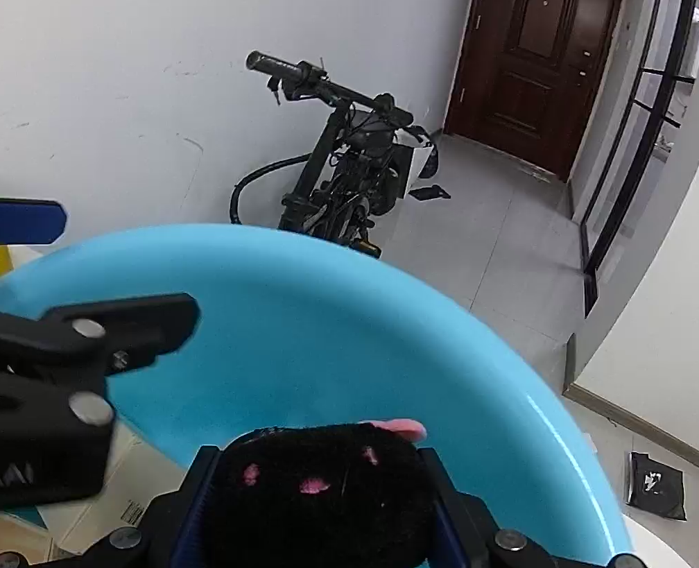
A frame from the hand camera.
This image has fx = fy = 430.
Please report the distance between the lens and pixel 460,440. In meters, please. Leave out the unit.
Answer:
0.137
So how far away from us is pixel 605,272 in this picture in meters? Leave out the unit.
Answer:
1.998
Can you measure pixel 460,440 to pixel 564,351 in meters? Leave out the unit.
Answer:
1.688
In three-dimensional space, how far apart are pixel 338,544 and pixel 507,5 in meters? Leave out the unit.
Answer:
3.959
Note to self: check how much farther pixel 525,475 is from the camera than pixel 338,544. In meters, please. Leave out the unit.
Answer:
0.041
